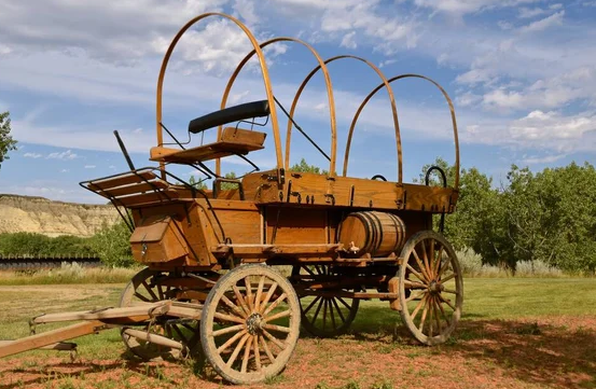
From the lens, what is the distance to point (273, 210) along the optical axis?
21.0ft

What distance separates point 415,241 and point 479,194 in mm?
45650

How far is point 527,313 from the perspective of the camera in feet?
36.0

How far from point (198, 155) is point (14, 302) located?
10.9 metres

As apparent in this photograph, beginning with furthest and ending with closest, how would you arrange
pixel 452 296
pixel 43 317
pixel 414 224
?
pixel 452 296
pixel 414 224
pixel 43 317

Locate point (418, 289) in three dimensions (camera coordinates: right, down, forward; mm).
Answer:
(1681, 1322, 8014)

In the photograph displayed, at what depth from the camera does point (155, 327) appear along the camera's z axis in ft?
21.1

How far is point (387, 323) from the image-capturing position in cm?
991

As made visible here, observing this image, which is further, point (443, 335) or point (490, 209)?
point (490, 209)

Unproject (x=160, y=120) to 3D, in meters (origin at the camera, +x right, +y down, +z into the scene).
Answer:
(-1.78, -0.96, 7.37)

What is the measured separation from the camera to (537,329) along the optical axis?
339 inches

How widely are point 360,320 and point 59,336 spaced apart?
20.8 ft

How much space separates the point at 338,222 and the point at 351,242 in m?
0.34

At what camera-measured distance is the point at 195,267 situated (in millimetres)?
6091

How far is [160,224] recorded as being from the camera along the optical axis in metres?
5.90

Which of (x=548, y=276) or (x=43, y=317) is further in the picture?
(x=548, y=276)

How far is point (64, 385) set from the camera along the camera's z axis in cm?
523

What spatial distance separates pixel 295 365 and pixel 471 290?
11883 millimetres

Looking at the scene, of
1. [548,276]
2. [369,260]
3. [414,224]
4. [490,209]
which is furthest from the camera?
[490,209]

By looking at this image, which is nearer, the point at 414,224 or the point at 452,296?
the point at 414,224

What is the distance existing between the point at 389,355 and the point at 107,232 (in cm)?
3504

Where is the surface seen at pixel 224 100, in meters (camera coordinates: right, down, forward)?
(-1.04, -1.33, 8.14)

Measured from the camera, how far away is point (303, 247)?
654cm
